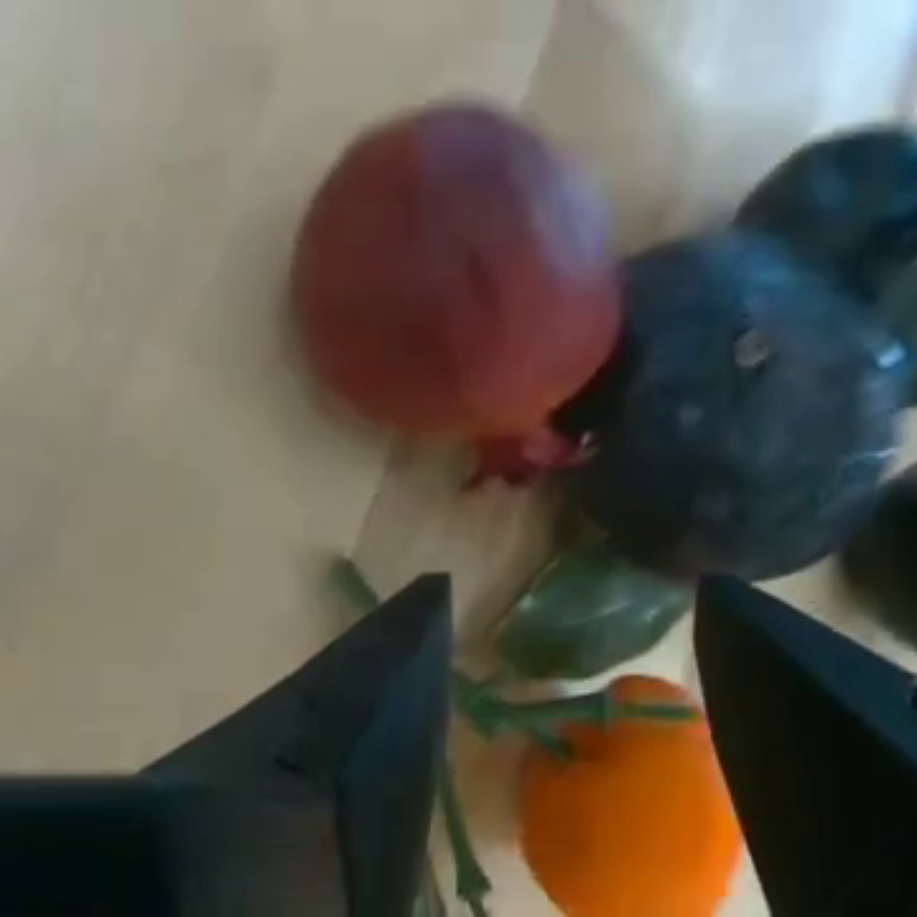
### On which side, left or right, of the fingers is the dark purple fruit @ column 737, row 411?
Right!

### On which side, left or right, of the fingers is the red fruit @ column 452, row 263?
Left!

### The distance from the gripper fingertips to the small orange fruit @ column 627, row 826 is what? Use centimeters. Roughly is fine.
About 5 centimeters from the small orange fruit @ column 627, row 826.

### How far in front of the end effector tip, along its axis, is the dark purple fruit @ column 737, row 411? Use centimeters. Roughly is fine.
Roughly 3 centimeters.

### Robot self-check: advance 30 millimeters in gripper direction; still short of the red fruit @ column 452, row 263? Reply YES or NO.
NO

